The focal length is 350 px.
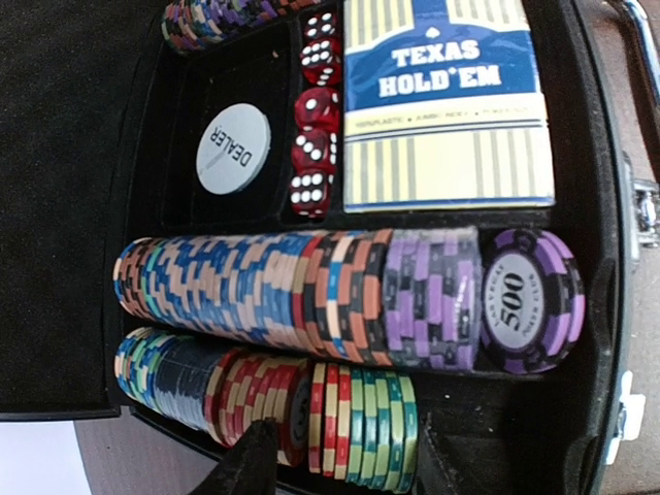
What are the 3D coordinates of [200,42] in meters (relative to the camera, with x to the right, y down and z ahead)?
(-0.074, -0.114, 0.150)

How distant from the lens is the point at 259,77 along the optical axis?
15.8 centimetres

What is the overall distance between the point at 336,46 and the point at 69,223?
15.5 cm

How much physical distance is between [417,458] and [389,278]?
0.05m

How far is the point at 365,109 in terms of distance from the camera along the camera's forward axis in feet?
0.35

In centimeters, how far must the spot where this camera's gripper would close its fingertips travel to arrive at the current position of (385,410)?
1.5

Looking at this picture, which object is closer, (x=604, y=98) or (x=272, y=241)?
(x=604, y=98)

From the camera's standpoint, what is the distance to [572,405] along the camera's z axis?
0.233ft

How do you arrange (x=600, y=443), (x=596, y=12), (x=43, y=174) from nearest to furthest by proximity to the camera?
(x=600, y=443) → (x=596, y=12) → (x=43, y=174)

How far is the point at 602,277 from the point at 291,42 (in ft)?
0.48

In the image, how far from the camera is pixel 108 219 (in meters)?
0.15

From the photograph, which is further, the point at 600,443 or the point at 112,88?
the point at 112,88

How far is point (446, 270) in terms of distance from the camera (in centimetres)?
7.7

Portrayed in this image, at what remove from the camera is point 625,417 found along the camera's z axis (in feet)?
0.21

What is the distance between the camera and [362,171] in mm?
108

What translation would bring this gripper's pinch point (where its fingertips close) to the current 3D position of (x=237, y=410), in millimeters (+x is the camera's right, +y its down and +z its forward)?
(-34, -2, 9)

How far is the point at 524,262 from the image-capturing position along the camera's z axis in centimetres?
8.2

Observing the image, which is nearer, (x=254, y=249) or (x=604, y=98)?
(x=604, y=98)

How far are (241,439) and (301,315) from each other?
0.04 meters

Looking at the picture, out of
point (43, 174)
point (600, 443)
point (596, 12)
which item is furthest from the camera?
point (43, 174)

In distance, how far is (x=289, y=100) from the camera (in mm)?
135

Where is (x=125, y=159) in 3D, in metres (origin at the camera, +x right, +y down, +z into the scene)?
(-0.110, -0.050, 0.150)

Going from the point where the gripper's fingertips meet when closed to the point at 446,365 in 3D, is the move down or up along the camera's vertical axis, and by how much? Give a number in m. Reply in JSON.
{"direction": "up", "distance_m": 0.025}

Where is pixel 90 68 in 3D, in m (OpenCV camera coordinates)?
(-0.143, -0.108, 0.143)

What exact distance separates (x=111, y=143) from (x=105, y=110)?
0.02 meters

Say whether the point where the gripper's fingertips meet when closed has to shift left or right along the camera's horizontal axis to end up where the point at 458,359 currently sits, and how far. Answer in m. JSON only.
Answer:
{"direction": "right", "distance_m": 0.028}

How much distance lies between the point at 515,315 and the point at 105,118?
0.697 feet
